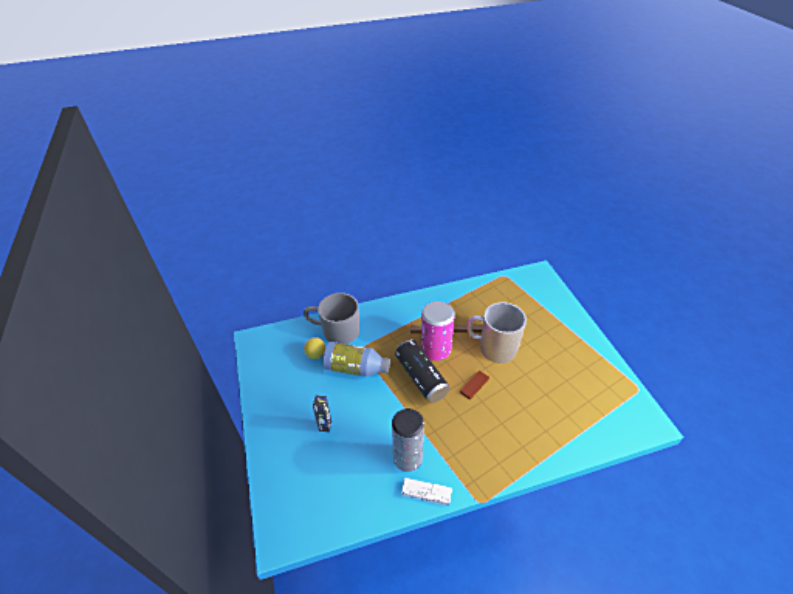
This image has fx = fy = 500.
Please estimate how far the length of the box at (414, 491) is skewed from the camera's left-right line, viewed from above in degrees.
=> 13 deg
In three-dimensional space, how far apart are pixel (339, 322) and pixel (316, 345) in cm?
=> 6.9 centimetres
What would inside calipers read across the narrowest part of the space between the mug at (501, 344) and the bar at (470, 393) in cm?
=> 4.0 centimetres
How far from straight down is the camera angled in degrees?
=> 44 deg
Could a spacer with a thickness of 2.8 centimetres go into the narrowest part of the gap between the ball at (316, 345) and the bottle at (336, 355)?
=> no
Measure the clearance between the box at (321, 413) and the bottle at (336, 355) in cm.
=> 10.1 centimetres
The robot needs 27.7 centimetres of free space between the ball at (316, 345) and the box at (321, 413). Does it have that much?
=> no
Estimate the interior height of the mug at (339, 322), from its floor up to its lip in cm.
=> 7.1 centimetres
